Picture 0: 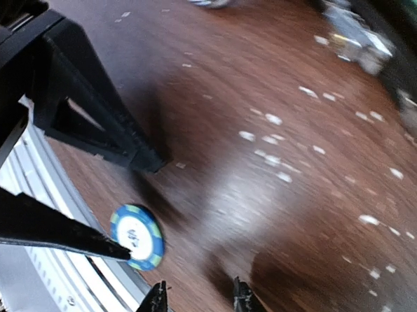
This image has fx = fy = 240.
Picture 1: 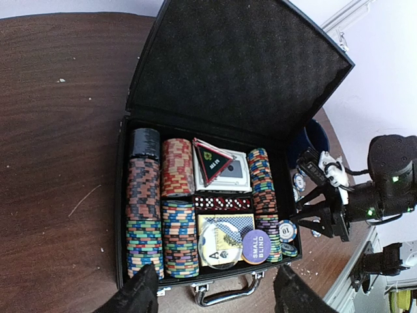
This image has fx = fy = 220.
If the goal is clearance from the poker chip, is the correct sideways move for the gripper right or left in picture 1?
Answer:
Left
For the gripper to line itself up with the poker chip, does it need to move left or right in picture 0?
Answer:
Left
